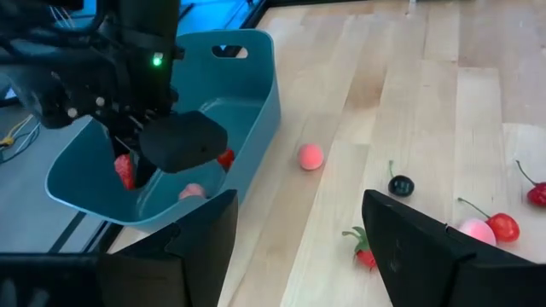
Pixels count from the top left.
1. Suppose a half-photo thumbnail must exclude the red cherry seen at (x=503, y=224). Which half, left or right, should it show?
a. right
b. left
b
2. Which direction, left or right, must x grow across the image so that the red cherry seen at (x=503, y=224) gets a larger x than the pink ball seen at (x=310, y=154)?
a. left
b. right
b
